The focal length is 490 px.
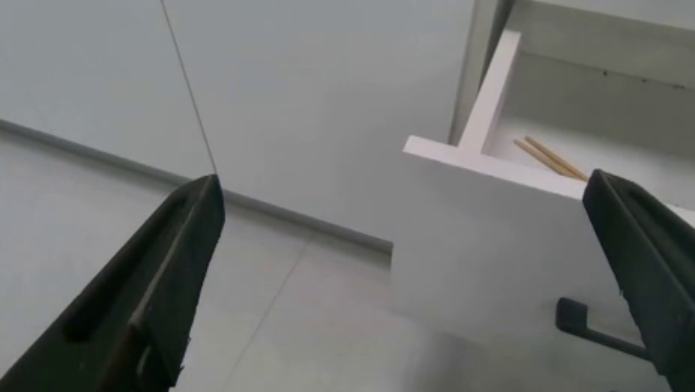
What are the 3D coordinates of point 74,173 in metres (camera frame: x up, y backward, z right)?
(0.048, -1.067, -0.582)

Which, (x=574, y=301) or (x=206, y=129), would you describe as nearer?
(x=574, y=301)

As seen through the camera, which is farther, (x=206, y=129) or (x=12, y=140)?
(x=12, y=140)

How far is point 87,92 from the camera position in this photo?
0.847m

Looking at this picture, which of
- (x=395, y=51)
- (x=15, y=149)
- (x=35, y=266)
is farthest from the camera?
(x=15, y=149)

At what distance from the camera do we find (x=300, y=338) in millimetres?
815

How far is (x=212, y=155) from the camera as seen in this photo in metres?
0.841

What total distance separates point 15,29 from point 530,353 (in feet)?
2.895

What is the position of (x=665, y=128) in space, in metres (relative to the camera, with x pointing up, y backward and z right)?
(0.085, -0.602, 0.399)

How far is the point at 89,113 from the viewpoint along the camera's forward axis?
2.918ft

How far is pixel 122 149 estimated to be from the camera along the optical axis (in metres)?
0.935

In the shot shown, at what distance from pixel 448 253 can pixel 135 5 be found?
545 mm

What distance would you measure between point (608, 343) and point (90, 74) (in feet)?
2.681

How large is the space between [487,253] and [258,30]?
413 millimetres

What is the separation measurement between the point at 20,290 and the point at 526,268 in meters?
0.899

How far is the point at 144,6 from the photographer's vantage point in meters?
0.662

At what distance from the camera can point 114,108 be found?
852 millimetres

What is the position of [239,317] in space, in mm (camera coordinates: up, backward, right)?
(-208, -846, -187)

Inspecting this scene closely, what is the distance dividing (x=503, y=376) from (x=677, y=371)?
742 millimetres

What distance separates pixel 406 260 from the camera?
1.335 feet

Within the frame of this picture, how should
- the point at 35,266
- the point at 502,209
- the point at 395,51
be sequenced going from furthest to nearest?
the point at 35,266
the point at 395,51
the point at 502,209

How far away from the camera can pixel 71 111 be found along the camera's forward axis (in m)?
0.907
